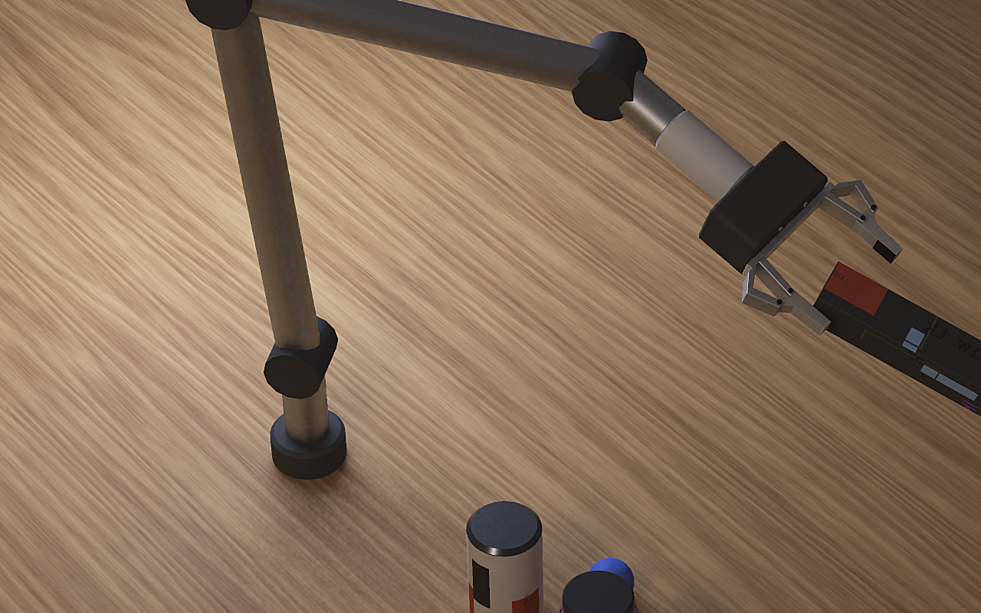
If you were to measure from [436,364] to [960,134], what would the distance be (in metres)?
0.65

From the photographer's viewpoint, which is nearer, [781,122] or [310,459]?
[310,459]

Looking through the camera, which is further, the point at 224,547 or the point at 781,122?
the point at 781,122

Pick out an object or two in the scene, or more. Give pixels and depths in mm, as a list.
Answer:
- can (505,559): 2622 mm

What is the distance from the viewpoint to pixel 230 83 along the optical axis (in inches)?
101.38

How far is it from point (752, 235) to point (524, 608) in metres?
0.39

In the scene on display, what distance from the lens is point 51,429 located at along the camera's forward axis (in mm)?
2918

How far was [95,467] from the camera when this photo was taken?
2879mm

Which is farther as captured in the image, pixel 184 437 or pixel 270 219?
pixel 184 437

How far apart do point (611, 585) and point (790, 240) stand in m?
0.66

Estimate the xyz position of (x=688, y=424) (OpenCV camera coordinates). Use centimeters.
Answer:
(18.9, 11.3, 290.4)

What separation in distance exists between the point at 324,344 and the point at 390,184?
1.414ft

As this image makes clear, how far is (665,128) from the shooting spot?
8.528 ft

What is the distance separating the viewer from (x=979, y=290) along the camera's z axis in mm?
3039

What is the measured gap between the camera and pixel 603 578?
255.6cm

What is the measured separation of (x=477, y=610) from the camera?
2.68 m

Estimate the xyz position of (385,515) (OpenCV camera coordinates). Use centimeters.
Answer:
(-9.7, 19.4, 282.3)

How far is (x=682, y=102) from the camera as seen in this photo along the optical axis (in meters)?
3.28
